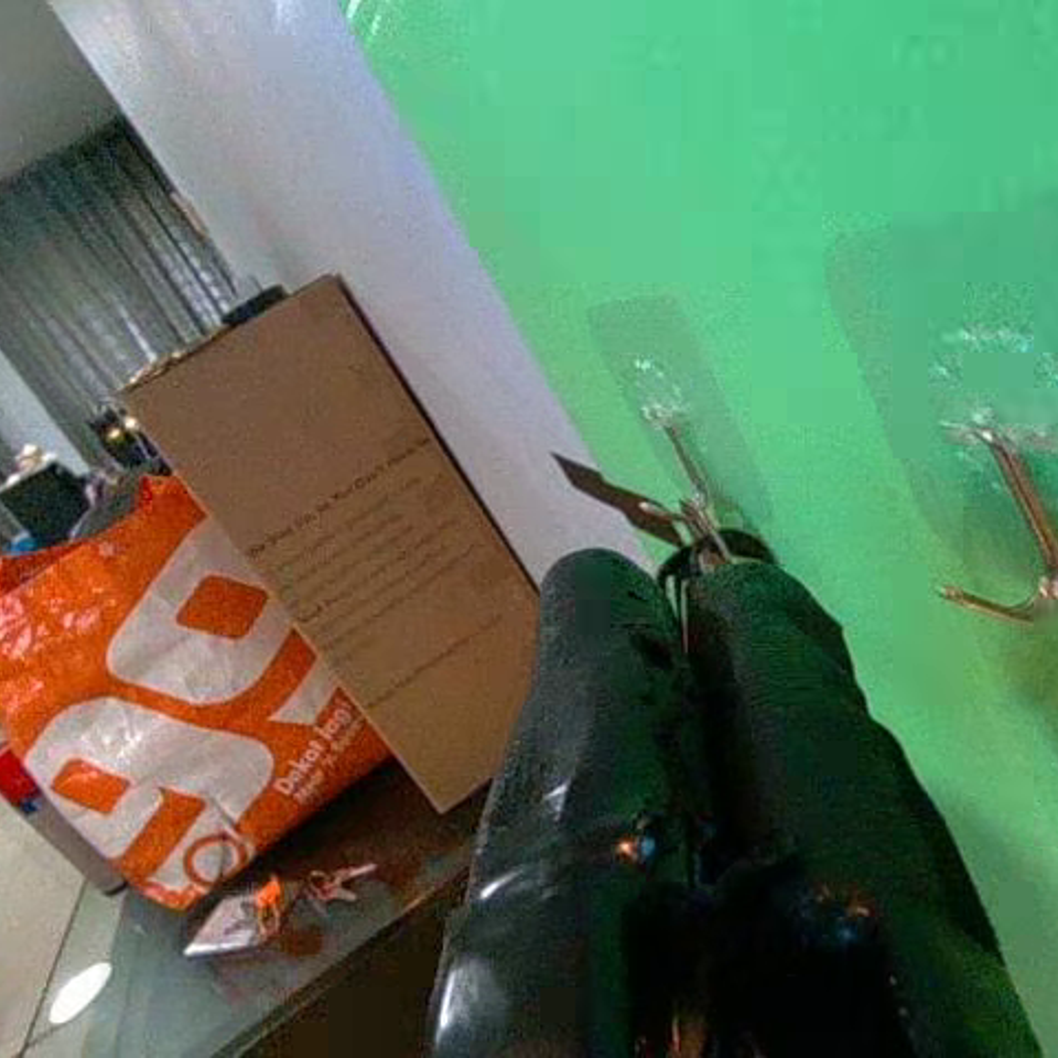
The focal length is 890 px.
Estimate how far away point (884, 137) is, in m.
0.098
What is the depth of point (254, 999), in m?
0.664
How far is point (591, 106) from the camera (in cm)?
15.4
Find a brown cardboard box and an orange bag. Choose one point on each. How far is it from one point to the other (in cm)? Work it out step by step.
Brown cardboard box: at (285, 419), depth ≈ 62.6 cm
Orange bag: at (148, 682), depth ≈ 74.3 cm
Offset in the image plane ≈ 25.8 cm
Depth offset = 74.3 − 62.6 = 11.7 cm
Total distance = √(offset in the image plane² + depth offset²) = √(25.8² + 11.7²) = 28.3 cm
